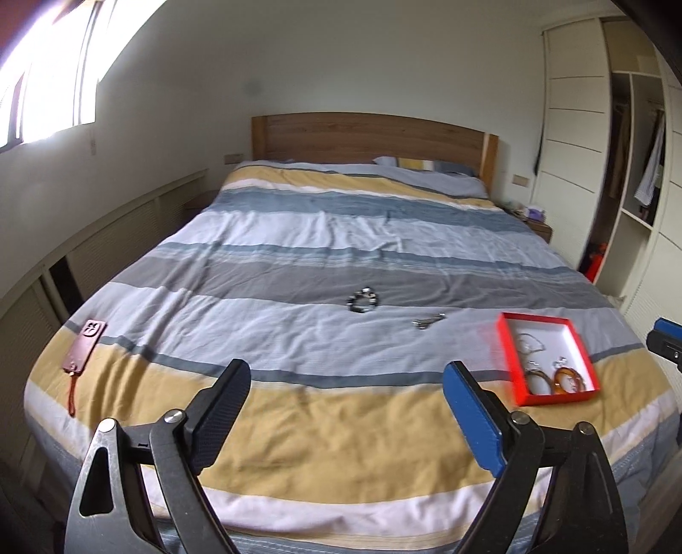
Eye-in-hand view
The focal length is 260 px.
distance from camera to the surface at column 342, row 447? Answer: 0.29 m.
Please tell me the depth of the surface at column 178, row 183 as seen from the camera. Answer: 1.48 m.
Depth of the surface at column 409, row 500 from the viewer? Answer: 0.23 m.
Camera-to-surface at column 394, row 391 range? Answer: 0.37 m.
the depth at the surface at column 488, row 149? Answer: 1.58 m.
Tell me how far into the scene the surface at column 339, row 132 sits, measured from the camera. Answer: 1.63 m.
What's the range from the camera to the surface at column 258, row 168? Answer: 1.42 m.
